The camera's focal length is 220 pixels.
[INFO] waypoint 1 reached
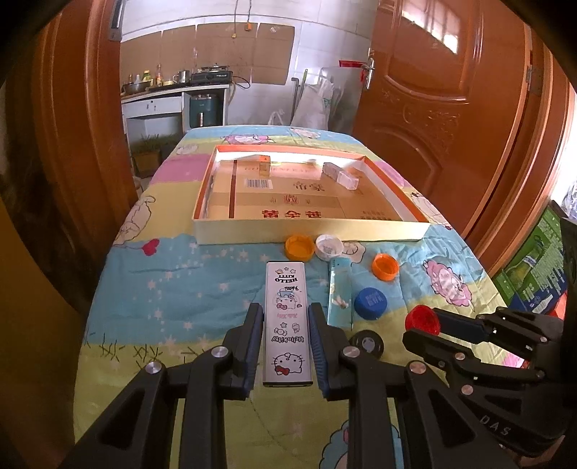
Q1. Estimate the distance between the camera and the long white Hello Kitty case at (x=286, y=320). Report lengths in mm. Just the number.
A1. 119

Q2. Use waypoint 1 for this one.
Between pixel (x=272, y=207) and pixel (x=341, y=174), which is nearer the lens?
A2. pixel (x=272, y=207)

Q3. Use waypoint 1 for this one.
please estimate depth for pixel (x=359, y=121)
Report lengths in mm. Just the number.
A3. 986

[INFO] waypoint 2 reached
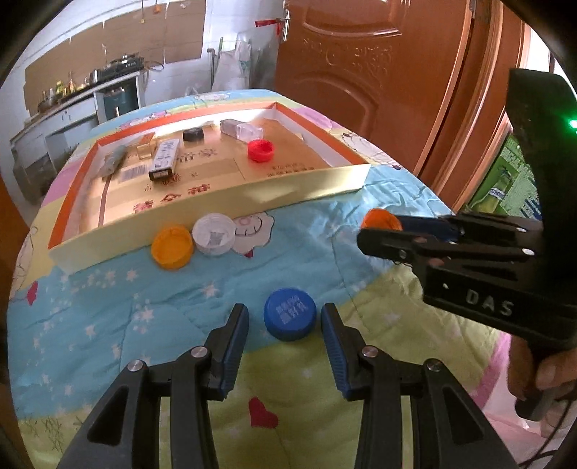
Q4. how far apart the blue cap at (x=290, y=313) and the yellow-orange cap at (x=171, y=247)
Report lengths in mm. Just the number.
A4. 93

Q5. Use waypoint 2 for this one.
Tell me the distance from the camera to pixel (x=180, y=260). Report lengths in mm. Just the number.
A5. 135

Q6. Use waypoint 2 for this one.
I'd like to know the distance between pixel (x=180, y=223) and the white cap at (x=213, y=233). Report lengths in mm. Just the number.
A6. 27

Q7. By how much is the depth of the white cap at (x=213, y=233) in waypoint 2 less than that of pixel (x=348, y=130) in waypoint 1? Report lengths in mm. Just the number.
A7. 1314

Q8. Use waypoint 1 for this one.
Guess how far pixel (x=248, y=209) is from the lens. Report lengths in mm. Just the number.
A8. 271

